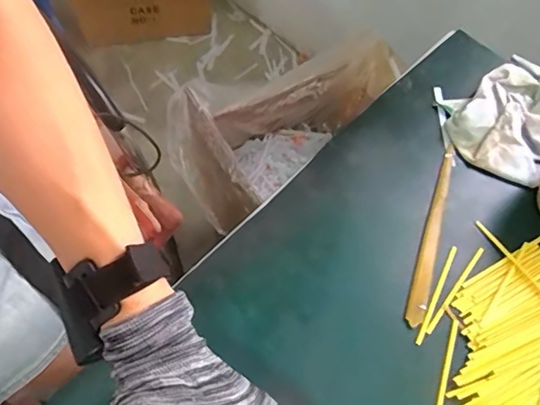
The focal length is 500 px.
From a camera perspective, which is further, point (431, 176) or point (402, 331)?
point (431, 176)

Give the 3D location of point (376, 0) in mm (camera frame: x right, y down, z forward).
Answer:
(298, -565, 1399)

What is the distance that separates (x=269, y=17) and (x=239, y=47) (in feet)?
0.537

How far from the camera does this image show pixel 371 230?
499 millimetres

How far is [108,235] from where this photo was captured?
0.276 metres

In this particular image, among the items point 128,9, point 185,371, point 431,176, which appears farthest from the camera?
point 128,9

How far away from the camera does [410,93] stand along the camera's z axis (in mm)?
592

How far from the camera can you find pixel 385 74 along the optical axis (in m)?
1.060

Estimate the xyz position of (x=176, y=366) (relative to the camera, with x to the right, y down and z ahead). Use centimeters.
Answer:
(-5.0, 8.9, 26.9)

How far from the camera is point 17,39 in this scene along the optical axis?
262 millimetres

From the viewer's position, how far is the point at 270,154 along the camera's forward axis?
116.1 cm

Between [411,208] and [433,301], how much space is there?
9.8cm

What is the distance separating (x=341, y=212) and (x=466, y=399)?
0.200 meters

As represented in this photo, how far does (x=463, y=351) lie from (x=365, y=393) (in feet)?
0.321

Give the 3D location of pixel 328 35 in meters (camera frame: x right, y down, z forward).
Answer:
(0.177, -0.502, 1.507)

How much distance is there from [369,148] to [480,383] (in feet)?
0.835

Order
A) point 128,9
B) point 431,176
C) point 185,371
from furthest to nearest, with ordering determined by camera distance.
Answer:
point 128,9, point 431,176, point 185,371

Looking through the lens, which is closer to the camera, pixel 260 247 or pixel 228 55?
pixel 260 247

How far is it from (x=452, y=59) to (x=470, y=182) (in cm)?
16.4

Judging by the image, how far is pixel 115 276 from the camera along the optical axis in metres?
0.272

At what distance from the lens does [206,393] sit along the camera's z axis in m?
0.259

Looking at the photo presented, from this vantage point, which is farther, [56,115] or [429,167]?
[429,167]

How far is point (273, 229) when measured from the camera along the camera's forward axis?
0.492 metres
